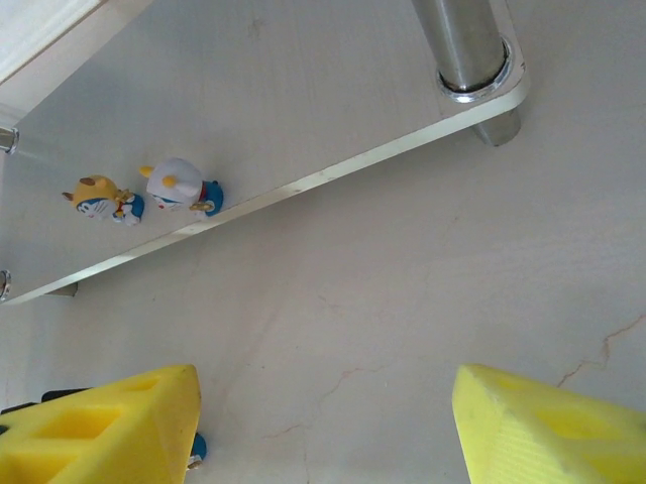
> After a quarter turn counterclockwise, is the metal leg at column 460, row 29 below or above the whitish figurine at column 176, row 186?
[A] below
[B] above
B
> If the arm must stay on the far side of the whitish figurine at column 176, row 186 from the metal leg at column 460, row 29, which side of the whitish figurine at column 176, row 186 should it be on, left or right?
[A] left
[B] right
A
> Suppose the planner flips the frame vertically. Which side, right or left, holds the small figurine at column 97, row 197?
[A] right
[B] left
B
